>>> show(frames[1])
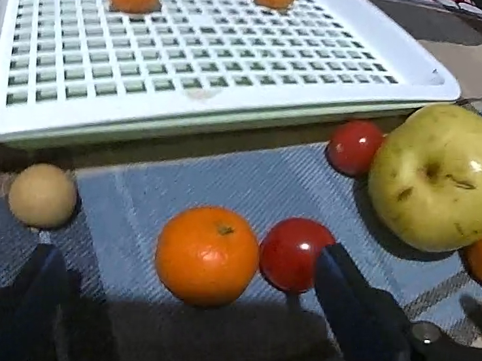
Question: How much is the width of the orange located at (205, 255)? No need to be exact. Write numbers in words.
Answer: thirty-seven millimetres

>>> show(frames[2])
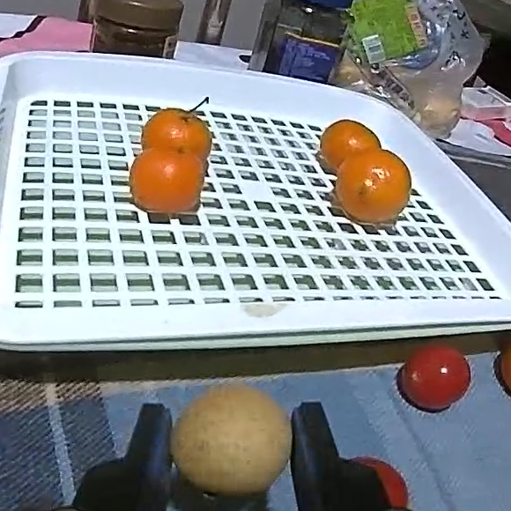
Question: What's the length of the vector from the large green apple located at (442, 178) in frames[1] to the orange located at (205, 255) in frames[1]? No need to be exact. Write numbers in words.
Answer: one hundred one millimetres

